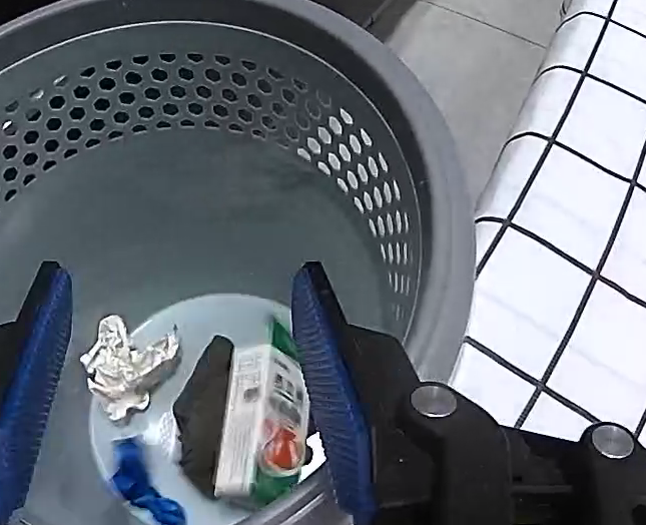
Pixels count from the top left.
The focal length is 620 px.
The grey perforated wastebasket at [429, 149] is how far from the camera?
7.9 inches
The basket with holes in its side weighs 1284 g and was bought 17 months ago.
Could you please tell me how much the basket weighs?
It weighs 1284 g.
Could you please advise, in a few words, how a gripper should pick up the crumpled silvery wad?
Pinch it gently from both sides.
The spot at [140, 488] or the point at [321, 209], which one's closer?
the point at [321, 209]
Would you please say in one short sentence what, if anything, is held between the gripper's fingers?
The gripper doesn't appear to be holding anything, as its fingers are wide open.
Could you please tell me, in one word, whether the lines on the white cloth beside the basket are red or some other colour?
Black
